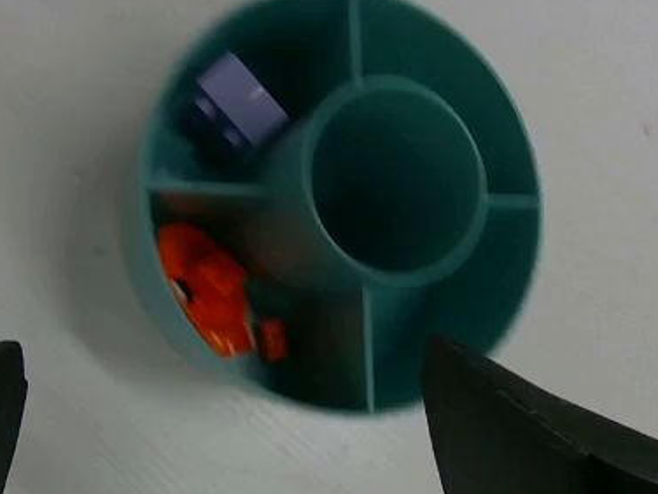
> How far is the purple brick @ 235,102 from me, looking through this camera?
Close to 25.6 cm.
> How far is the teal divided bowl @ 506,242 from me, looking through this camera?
Close to 27.3 cm.
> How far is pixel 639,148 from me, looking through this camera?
Close to 42.4 cm.
